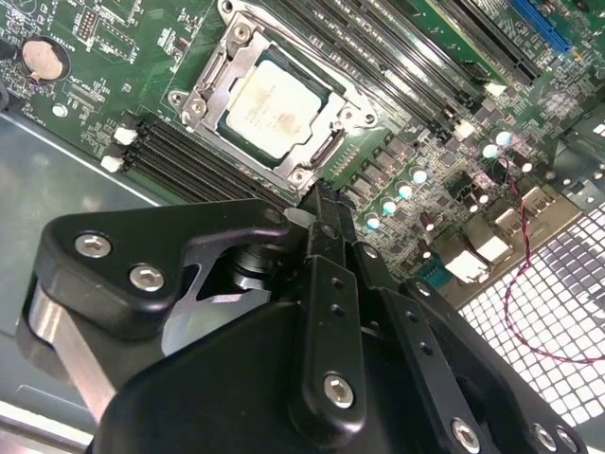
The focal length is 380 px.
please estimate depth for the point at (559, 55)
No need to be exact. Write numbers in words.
One hundred ninety-three millimetres.
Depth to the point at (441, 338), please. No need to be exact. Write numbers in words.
One hundred three millimetres.
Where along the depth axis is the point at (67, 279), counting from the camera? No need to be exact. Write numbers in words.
Sixty-four millimetres.
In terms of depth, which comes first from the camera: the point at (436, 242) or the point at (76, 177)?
The point at (76, 177).
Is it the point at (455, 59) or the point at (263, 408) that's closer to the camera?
The point at (263, 408).
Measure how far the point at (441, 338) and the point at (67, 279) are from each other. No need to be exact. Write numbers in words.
Ninety millimetres.
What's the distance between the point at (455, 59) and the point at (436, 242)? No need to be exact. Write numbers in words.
One hundred fifteen millimetres.
